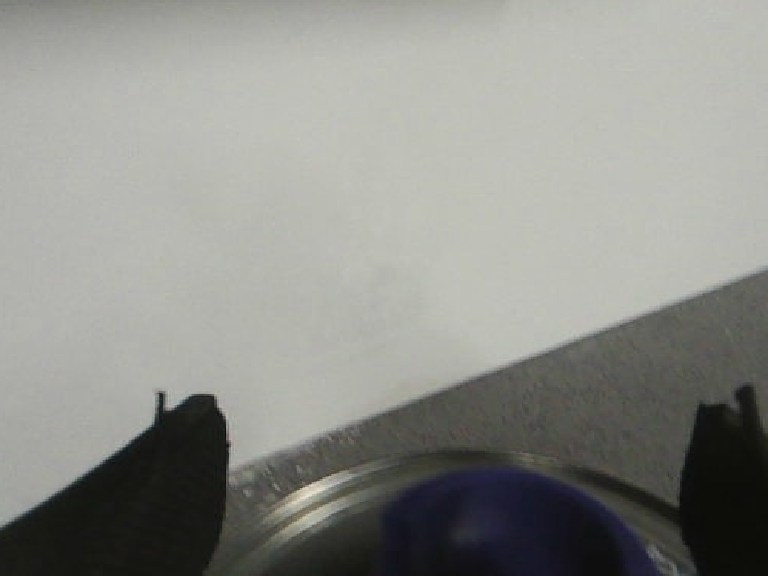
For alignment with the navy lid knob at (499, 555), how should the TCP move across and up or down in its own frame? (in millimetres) 9mm right; 47mm down
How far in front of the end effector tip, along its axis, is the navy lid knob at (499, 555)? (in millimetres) 30mm
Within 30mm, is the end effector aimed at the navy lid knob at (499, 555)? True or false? false
